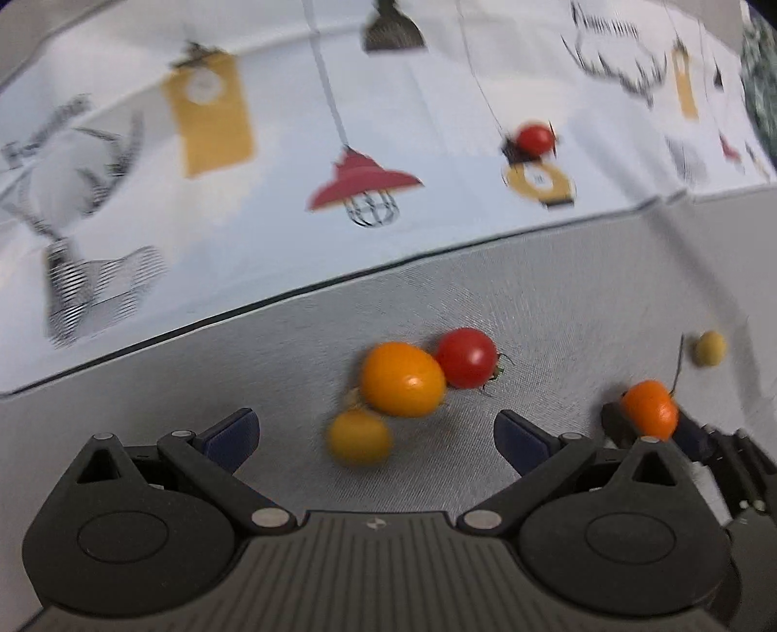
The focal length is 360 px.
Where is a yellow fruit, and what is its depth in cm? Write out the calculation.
Location: (357, 435)
Endpoints: (327, 437), (392, 437)
Apparent span = 392 - 327 = 65 px
True span ≈ 3.1 cm
Distance from the camera = focal length × true span / apparent span = 360 × 3.1 / 65 = 17.2 cm
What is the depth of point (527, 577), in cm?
4.4
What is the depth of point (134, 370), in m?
0.187
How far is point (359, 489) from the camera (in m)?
0.165
